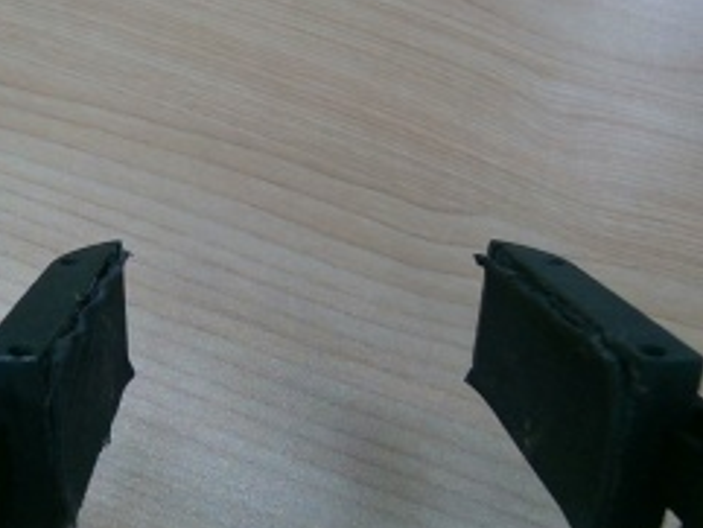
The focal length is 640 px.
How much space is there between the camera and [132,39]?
182 millimetres

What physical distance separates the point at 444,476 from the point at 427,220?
0.064 meters

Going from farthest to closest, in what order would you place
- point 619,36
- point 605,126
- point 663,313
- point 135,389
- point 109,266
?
point 619,36, point 605,126, point 663,313, point 135,389, point 109,266

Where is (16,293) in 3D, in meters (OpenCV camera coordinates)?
(-0.076, 0.007, 0.134)

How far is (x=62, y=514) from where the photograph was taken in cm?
6.9

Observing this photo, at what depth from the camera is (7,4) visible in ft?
0.592

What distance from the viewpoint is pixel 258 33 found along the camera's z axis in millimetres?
193

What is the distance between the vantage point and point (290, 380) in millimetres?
138

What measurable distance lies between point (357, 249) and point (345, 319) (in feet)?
0.064

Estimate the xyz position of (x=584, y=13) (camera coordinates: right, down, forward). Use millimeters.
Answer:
(78, -85, 227)

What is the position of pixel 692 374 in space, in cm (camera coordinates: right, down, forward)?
(3.5, 1.1, 7.2)

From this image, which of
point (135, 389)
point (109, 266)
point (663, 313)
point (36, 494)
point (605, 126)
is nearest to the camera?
point (36, 494)

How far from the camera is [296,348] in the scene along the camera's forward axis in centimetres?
14.2

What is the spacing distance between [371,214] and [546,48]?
94 millimetres

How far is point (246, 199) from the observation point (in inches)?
6.30

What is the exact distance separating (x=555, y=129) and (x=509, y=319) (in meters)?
0.115

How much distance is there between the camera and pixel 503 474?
13.7 centimetres

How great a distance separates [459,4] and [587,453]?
17.7cm

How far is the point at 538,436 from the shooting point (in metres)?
0.090

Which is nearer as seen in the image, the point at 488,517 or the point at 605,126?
the point at 488,517

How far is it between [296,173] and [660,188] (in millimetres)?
101

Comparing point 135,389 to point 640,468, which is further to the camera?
point 135,389

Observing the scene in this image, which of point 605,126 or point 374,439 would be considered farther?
point 605,126
